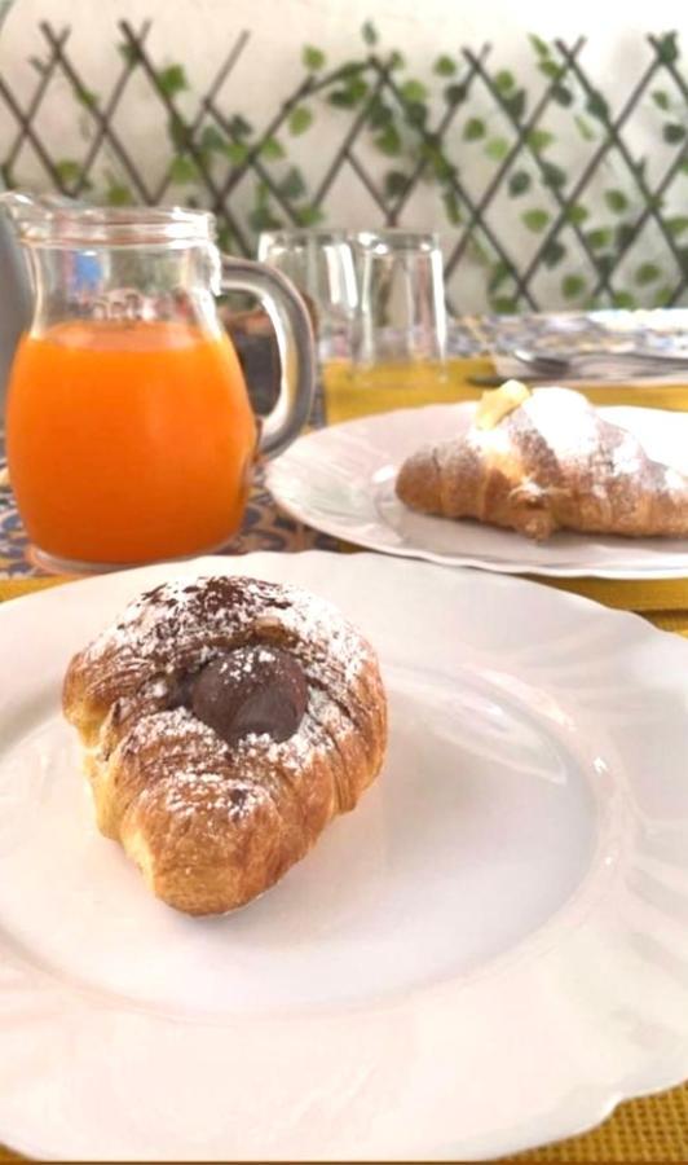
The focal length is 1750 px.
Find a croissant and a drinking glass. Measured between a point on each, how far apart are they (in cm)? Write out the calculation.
Croissant: at (225, 732), depth ≈ 58.5 cm
Drinking glass: at (400, 298), depth ≈ 128.7 cm
Difference across the image ≈ 27.2 cm
Depth difference = 128.7 - 58.5 = 70.2 cm
Straight-line distance = √(difference across the image² + depth difference²) = √(27.2² + 70.2²) = 75.3 cm
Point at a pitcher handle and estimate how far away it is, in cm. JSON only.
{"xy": [287, 346], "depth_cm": 87.2}
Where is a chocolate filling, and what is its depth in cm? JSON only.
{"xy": [247, 694], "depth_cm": 58.5}
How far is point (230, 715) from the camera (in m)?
0.584
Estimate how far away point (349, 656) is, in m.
0.626
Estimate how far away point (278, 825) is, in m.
0.562
